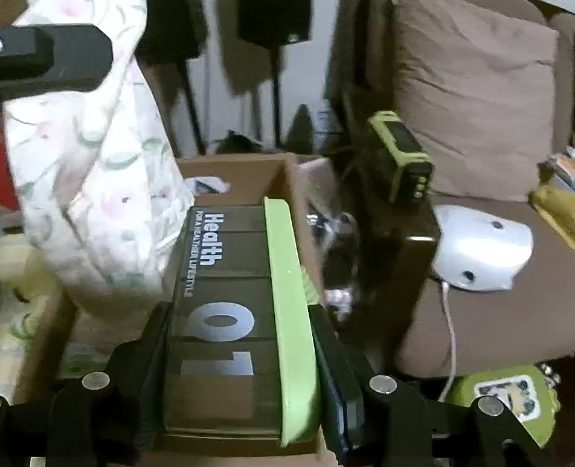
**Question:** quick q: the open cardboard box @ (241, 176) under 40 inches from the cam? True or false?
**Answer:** True

